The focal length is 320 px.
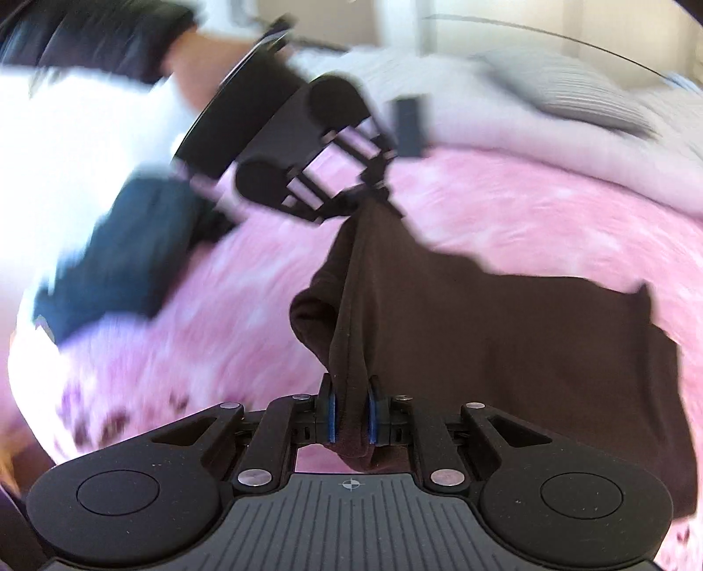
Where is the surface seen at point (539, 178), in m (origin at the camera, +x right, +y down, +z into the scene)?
(0.346, -0.216, 0.465)

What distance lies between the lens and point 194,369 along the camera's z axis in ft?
1.101

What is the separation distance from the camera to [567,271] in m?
0.340

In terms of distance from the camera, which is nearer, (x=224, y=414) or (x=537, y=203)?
(x=224, y=414)

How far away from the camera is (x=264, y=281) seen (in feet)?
1.308

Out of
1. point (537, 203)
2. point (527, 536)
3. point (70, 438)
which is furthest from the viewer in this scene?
point (537, 203)

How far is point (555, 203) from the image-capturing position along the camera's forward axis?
41.9cm

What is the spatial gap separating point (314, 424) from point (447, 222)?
0.390 meters

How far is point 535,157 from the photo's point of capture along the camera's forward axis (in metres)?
0.507

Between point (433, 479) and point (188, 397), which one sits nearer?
point (433, 479)

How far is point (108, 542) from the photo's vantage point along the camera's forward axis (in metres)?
0.033

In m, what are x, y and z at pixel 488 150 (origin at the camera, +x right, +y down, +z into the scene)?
(0.287, -0.294, 0.538)

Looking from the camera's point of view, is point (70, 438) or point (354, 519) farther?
point (70, 438)

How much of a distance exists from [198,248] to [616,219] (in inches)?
26.32

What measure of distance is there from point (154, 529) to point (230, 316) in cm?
34.6

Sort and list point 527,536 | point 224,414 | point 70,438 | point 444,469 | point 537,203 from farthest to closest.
point 537,203 → point 70,438 → point 224,414 → point 444,469 → point 527,536

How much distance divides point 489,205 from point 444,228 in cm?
9.3

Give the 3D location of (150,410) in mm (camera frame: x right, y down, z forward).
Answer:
(-209, 119, 312)

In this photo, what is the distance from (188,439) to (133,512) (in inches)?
1.27

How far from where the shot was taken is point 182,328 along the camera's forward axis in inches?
14.76

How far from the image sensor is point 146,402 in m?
0.319

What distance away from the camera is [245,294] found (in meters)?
0.389

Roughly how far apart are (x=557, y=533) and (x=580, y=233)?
1.570 ft
